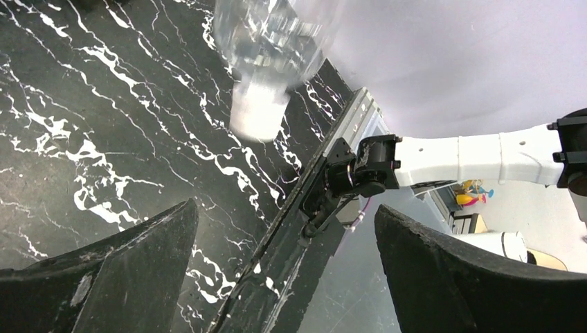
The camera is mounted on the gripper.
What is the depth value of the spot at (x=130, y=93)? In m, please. 0.36 m, roughly.
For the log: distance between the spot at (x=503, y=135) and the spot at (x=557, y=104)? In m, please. They're about 0.35 m apart.
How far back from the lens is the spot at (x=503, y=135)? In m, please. Somewhere near 0.40 m.
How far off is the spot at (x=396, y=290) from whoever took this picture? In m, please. Roughly 0.12 m from the viewpoint.
